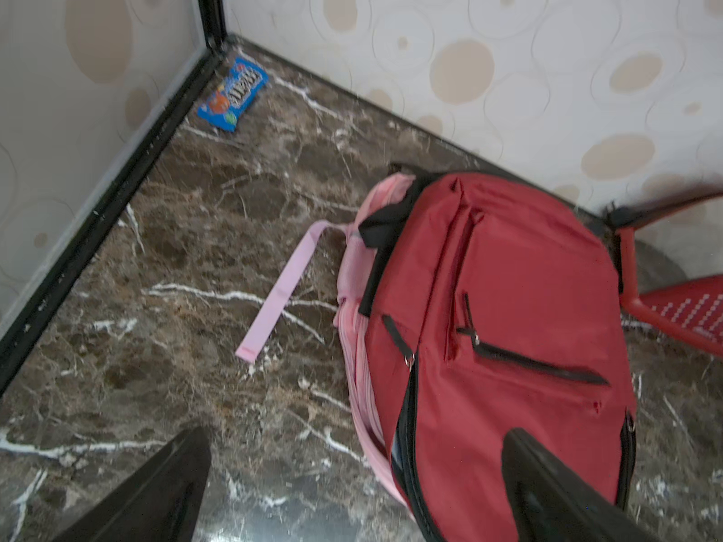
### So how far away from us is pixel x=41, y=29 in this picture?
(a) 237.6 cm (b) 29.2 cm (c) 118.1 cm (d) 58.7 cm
(b)

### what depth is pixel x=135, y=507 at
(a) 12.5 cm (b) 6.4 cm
(b)

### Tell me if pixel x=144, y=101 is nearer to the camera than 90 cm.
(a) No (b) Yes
(b)

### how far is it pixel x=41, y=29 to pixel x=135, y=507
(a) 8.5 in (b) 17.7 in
(b)

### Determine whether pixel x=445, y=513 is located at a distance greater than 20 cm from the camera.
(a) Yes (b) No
(a)

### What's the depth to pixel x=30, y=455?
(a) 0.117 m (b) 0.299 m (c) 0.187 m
(b)

